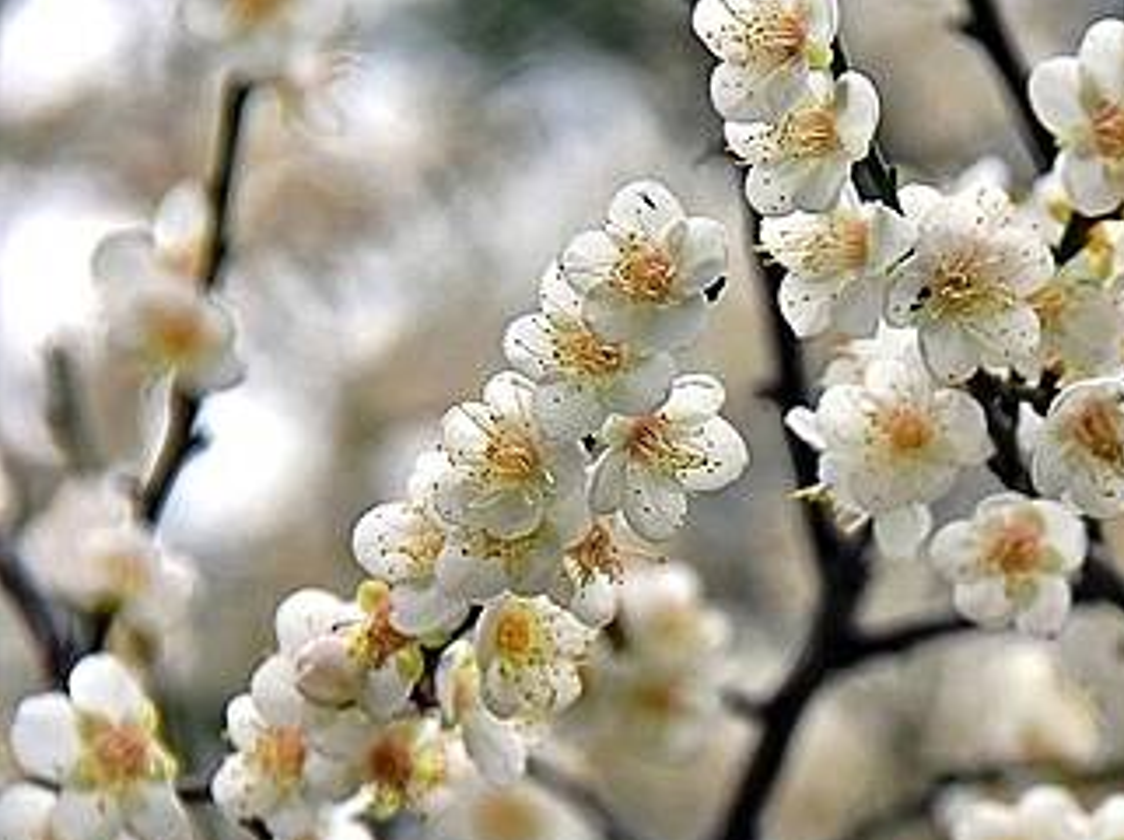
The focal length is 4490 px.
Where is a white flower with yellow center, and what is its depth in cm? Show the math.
Location: (894, 442)
Edges: (877, 351), (912, 551)
Apparent size = sqrt((912 - 877)^2 + (551 - 351)^2) = 203 px
Physical size ≈ 2.7 cm
Depth = focal length * physical size / apparent size = 4490 * 2.7 / 203 = 59.7 cm
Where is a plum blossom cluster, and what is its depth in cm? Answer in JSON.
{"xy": [488, 568], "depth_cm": 59.1}
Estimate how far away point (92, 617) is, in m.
0.72
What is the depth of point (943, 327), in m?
0.59
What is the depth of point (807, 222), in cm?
59.4
